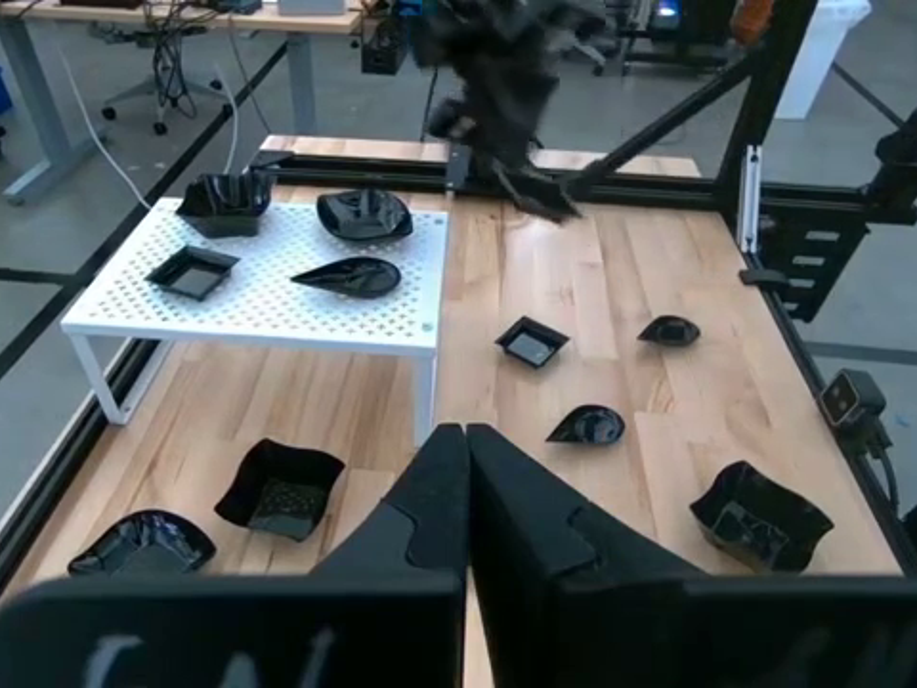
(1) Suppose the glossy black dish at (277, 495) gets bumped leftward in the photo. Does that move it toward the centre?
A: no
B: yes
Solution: A
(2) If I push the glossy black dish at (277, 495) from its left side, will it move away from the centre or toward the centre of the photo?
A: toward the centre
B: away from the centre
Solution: A
